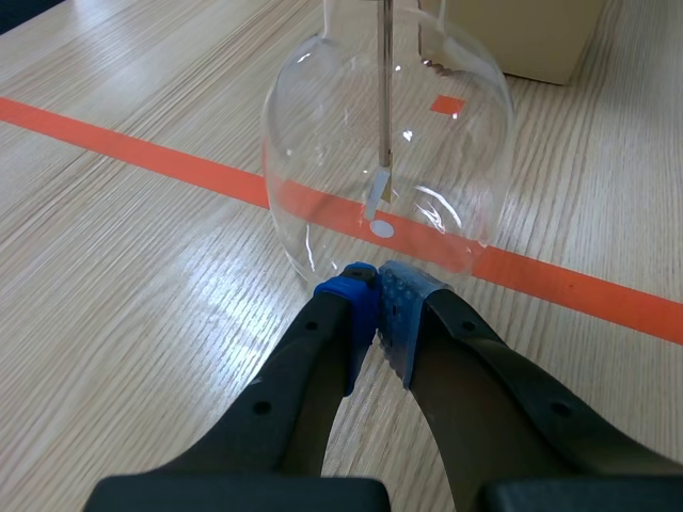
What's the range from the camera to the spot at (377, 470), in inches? 5.7 inches
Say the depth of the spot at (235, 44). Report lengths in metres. 0.328 metres
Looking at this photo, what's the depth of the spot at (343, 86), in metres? 0.285 metres
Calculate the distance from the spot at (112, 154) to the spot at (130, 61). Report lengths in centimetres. 11.5 centimetres
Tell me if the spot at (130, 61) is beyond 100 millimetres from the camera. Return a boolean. true
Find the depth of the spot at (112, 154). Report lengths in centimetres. 25.4 centimetres
